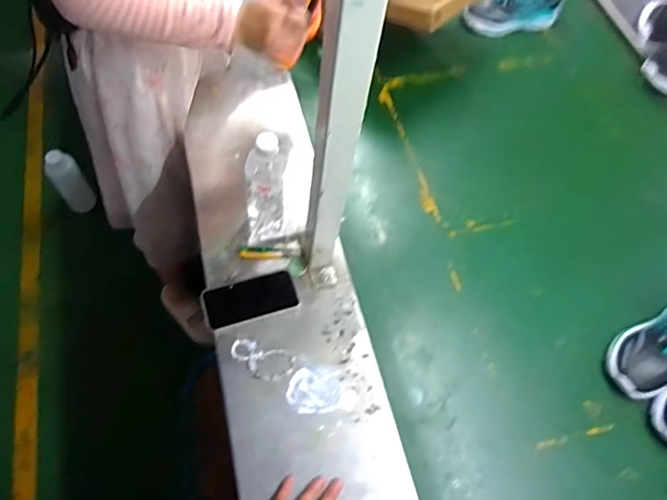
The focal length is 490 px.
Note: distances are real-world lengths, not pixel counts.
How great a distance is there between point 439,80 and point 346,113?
675 mm

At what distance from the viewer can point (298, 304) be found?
772mm

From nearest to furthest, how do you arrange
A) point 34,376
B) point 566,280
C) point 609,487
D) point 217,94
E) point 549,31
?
point 609,487 < point 566,280 < point 217,94 < point 549,31 < point 34,376

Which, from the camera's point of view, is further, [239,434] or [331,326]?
[331,326]

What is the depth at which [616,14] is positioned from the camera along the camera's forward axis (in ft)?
3.783

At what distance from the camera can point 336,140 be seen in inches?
20.59

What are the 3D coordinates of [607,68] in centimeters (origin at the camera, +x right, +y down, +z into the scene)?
(60.0, -39.9, 110.9)

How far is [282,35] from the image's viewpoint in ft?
2.296

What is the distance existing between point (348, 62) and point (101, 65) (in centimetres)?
57.3

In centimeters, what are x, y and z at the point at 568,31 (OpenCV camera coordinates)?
(54.0, -50.3, 115.7)

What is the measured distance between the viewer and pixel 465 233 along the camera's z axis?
2.935ft

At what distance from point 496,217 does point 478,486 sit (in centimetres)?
45.2

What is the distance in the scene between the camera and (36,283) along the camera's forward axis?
1.473 m

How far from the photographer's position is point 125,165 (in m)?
0.963

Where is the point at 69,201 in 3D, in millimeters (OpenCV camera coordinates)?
(-867, -161, 1542)

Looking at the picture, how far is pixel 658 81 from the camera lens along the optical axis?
1067 mm

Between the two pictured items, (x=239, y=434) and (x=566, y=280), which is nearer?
(x=239, y=434)

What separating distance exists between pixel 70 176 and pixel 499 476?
139.3cm

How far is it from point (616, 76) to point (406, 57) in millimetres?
457

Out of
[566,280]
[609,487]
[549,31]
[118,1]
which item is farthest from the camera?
[549,31]

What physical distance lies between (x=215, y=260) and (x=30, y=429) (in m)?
0.876

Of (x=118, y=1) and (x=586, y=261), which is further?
(x=586, y=261)

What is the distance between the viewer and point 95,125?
0.930m
